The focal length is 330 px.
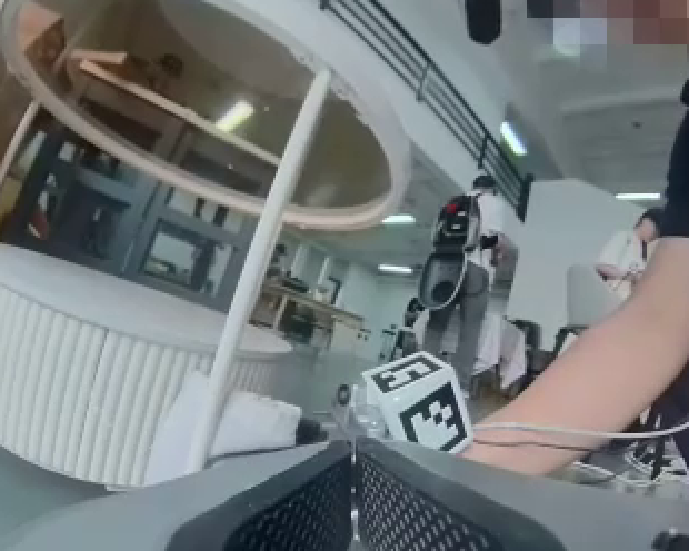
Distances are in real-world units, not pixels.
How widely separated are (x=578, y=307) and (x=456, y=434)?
1.347 metres

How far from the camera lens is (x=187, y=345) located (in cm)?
26.2

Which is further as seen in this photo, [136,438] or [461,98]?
[461,98]

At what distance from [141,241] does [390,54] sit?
3.670 metres

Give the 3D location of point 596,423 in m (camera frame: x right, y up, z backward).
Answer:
(0.240, -0.140, -0.261)

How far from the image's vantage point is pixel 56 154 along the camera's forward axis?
0.843 meters

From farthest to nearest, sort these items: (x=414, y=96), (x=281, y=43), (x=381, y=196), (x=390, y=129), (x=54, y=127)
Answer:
(x=414, y=96)
(x=54, y=127)
(x=381, y=196)
(x=390, y=129)
(x=281, y=43)

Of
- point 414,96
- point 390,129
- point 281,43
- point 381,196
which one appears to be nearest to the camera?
point 281,43

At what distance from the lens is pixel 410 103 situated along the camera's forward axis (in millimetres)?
3475

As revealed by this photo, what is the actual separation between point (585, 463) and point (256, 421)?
1371 millimetres

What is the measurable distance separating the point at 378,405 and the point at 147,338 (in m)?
0.188

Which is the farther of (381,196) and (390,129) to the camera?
(381,196)

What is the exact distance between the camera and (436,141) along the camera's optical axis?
3.810 m

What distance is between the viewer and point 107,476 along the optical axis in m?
0.225

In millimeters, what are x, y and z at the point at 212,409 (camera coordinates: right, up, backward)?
(-87, -89, -204)

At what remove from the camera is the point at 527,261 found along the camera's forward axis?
16.726 ft

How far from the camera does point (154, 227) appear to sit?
108.3 cm

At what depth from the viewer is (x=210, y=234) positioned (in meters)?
1.177

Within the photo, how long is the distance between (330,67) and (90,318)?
0.868 ft

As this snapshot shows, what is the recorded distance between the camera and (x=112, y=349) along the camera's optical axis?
227 millimetres

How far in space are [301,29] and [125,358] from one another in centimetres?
28.0

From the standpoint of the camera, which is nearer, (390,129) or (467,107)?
(390,129)

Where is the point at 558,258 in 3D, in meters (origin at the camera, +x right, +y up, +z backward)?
(3.337, 0.261, -4.728)
